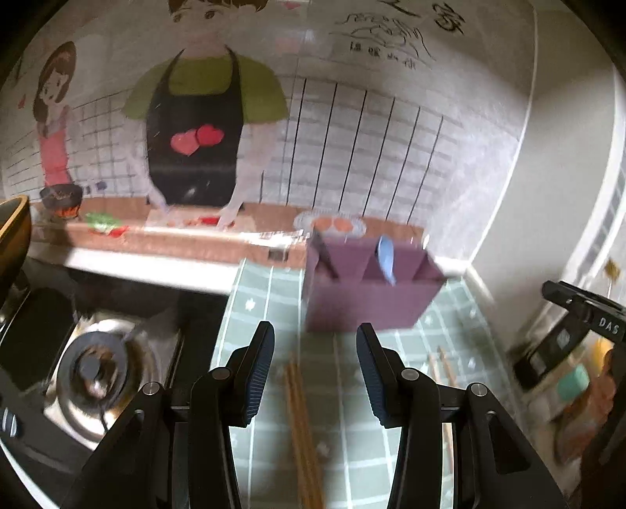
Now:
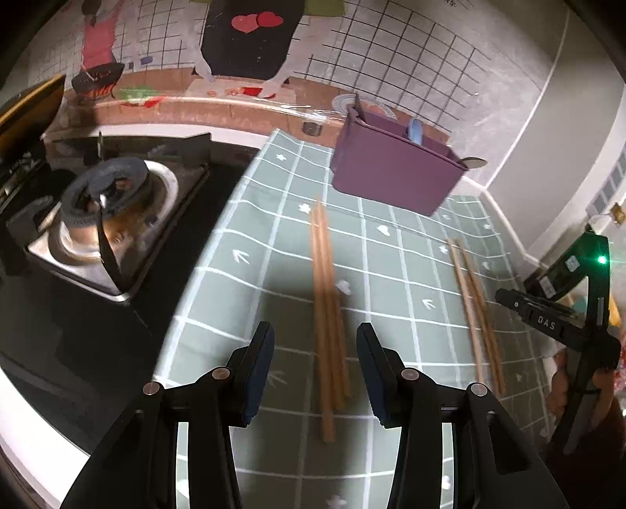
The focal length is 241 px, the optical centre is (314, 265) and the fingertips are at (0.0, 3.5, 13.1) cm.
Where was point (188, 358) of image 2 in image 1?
out of view
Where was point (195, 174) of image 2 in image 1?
[171, 344]
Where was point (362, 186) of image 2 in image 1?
[334, 326]
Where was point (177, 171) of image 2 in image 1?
[155, 342]
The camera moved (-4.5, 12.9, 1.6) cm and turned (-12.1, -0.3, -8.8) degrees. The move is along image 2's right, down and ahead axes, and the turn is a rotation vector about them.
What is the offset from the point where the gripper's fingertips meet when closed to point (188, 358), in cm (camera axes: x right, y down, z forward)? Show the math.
Same point in image 1: out of view, so can't triangulate
Depth: about 13.8 cm
Right of the camera: about -8.5 cm
Down from the camera: about 6.3 cm
Offset = (right, down, depth) - fingertips = (-8.5, 6.3, 13.8) - (0.0, 3.5, 13.1) = (-8.5, 2.8, 0.7) cm
Would the fingertips close on that exact spot? no
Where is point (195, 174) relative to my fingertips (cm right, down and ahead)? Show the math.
Same point in image 1: (171, 344)
Lens distortion: too large to triangulate
Depth: about 24.8 cm
Right of the camera: about -14.2 cm
Down from the camera: about -10.8 cm
Offset = (right, down, depth) - fingertips = (-14.2, -10.8, 24.8) - (0.0, 3.5, 13.1) = (-14.2, -14.3, 11.7) cm
Would the fingertips close on that exact spot? no
